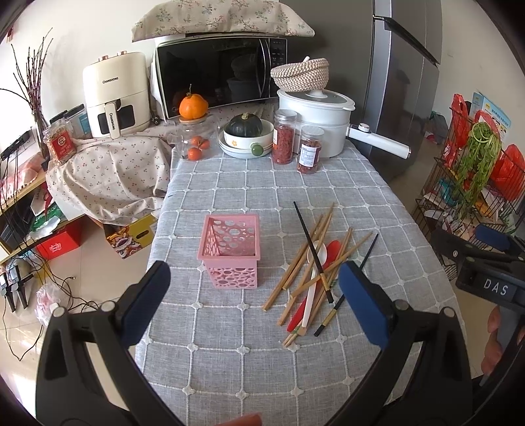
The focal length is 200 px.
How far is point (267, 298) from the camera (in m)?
0.287
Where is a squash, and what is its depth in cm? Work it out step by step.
Location: (246, 125)
Endpoints: (226, 125), (262, 125)
Apparent span = 262 − 226 = 36 px
Actual span ≈ 10.1 cm
Depth = focal length × actual span / apparent span = 200 × 10.1 / 36 = 56.1 cm
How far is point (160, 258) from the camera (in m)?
0.337
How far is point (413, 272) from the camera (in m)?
0.284
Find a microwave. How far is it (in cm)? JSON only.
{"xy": [226, 68], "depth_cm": 52.7}
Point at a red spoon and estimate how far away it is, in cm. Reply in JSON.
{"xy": [332, 249], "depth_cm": 33.9}
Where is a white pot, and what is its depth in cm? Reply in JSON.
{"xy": [327, 110], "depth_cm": 44.6}
